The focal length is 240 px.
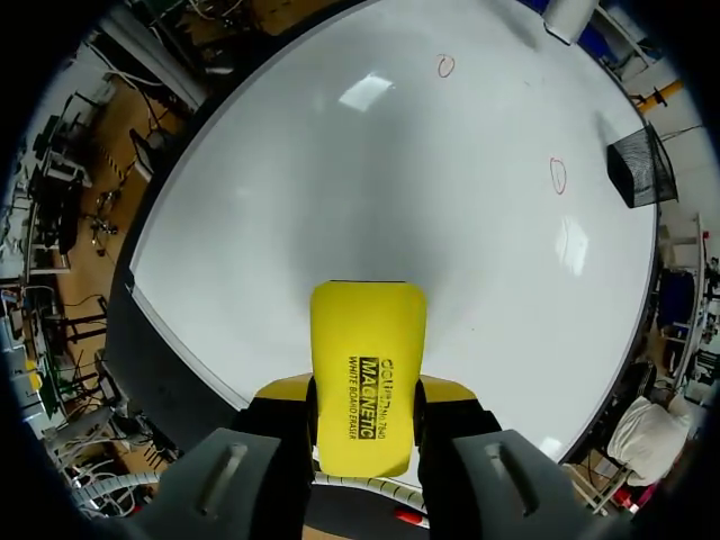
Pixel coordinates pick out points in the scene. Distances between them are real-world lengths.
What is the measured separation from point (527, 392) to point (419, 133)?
0.805 ft

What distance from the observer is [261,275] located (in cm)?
16.3

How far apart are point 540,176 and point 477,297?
132 millimetres

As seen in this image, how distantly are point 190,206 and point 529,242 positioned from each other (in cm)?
29.2

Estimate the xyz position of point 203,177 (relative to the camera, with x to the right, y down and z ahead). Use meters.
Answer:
(-0.145, -0.088, 0.162)

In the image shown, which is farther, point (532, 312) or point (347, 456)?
point (532, 312)

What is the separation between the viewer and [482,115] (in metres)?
0.159

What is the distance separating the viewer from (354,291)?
91 millimetres

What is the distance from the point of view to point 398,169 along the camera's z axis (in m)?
0.160

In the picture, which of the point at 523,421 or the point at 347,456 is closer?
the point at 347,456

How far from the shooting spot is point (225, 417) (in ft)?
0.543

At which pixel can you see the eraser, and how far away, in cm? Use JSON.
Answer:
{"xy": [369, 370], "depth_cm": 8.7}

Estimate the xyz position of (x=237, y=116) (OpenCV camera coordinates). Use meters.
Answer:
(-0.119, -0.148, 0.161)

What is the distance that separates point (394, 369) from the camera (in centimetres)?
8.7

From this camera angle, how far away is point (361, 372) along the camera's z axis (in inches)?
3.42

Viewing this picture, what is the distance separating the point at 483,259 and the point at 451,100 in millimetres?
144

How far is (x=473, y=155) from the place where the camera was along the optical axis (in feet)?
0.524
